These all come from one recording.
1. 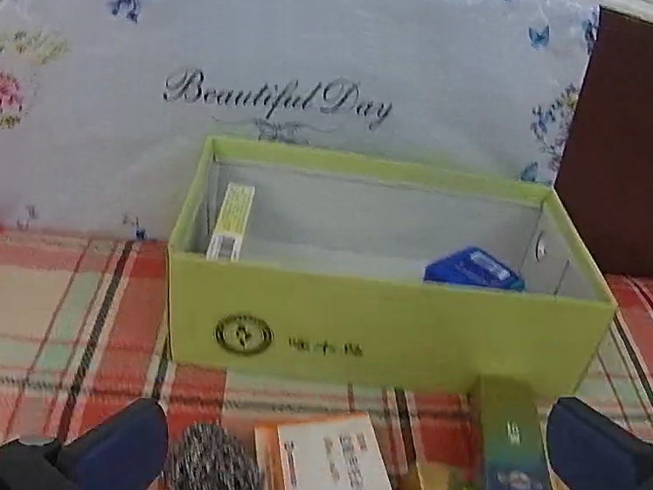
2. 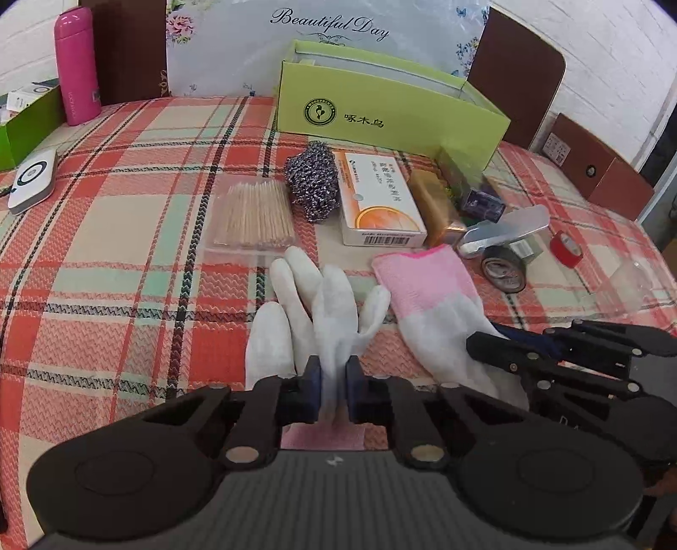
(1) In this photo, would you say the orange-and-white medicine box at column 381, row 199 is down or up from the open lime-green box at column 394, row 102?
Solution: down
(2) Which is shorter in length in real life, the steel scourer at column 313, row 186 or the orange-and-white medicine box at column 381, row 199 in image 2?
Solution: the steel scourer
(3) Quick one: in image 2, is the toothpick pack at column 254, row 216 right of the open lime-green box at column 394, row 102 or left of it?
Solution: left
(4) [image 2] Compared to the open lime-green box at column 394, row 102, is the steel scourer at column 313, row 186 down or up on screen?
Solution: down
